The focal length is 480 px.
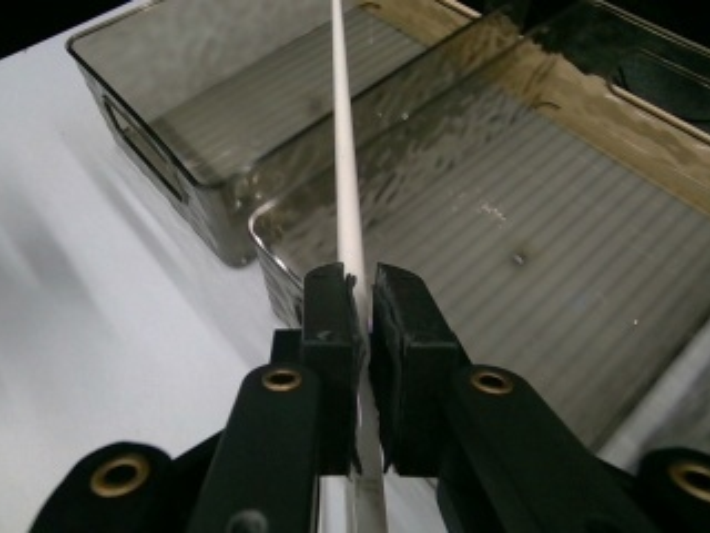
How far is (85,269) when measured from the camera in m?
0.279

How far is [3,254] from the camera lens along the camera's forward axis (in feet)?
0.932

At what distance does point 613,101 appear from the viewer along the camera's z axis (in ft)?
1.070

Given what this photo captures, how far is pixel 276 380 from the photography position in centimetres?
7.0

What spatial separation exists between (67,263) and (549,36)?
1.063ft

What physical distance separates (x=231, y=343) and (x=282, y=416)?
0.206 meters

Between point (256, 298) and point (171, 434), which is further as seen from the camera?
point (256, 298)

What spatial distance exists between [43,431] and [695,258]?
36.9cm

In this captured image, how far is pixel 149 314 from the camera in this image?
0.265m

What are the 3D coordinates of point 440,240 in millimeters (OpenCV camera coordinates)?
(50, -15, 296)

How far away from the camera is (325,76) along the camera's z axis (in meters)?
0.373

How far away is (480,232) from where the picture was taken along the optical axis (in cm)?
30.0

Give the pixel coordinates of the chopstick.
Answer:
(345, 167)

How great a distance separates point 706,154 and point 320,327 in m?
0.321

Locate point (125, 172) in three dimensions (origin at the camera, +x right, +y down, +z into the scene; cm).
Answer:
(-15.9, -6.5, 32.0)

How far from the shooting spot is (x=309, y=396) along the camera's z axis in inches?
2.57

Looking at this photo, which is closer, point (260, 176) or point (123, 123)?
point (260, 176)

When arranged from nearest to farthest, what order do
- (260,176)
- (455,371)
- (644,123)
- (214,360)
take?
(455,371) → (260,176) → (214,360) → (644,123)
